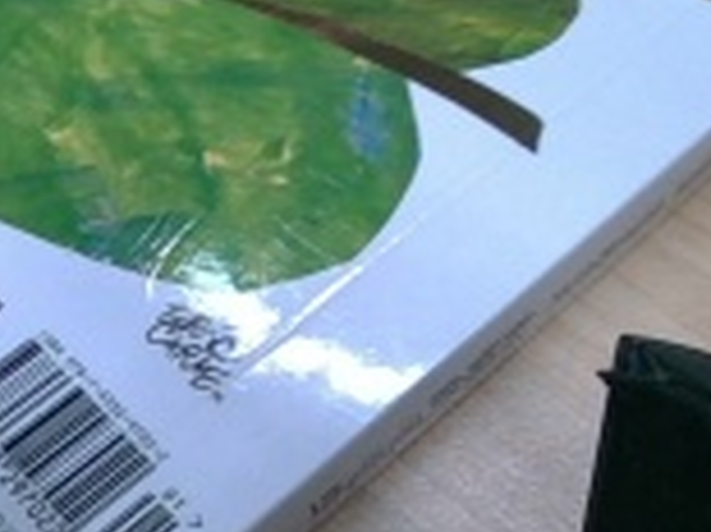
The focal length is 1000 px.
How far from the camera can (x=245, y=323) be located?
124mm

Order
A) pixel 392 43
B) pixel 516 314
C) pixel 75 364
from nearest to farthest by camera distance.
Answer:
pixel 75 364
pixel 516 314
pixel 392 43

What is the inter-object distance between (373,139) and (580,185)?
1.08 inches

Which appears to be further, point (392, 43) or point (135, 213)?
point (392, 43)

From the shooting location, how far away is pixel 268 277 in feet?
0.421

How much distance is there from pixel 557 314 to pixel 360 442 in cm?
3.8

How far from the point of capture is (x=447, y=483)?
127mm

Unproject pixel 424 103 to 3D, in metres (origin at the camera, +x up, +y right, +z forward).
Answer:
(0.022, 0.009, 0.147)

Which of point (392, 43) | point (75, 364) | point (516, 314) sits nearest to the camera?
point (75, 364)

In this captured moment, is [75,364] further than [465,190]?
No

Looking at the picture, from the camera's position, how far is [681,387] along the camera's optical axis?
9.0 centimetres

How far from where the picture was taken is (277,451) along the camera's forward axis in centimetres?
11.5

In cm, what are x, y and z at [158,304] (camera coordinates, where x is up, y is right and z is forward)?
(-0.5, -2.5, 12.5)

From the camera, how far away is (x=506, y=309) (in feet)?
0.424

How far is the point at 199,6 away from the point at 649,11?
2.57 inches

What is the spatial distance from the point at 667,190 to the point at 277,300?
0.057 metres

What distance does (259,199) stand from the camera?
13.5cm

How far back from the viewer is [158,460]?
0.371 ft

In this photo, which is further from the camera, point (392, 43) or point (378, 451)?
point (392, 43)

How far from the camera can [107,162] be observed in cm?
13.8

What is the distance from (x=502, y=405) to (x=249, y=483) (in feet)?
0.124

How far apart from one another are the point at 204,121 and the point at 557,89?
4.9 cm

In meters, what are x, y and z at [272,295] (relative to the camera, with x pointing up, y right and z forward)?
(-0.004, -0.011, 0.127)
